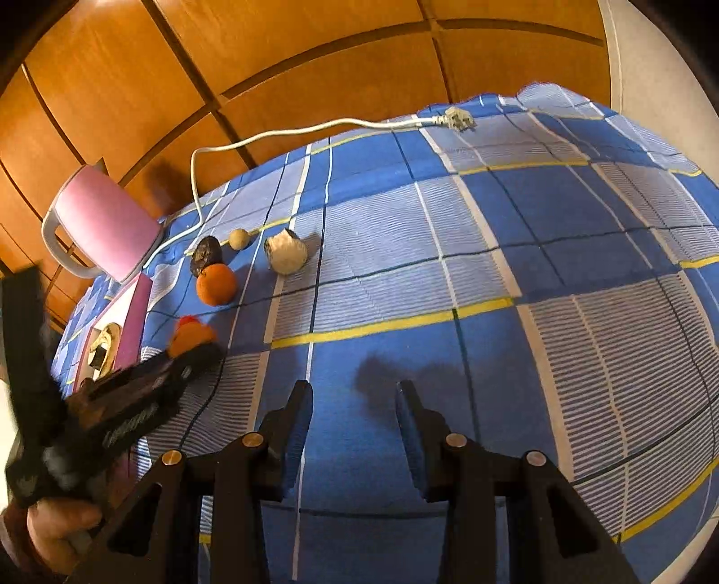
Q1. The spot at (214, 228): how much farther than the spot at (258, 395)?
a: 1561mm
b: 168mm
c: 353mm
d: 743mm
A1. b

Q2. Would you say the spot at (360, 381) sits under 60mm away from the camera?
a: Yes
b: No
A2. b

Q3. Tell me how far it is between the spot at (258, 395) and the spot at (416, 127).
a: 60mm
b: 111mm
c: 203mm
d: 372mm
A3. d

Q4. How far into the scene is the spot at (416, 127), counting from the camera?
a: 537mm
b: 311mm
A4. b

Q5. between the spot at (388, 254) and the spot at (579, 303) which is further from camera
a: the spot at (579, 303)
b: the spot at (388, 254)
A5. b

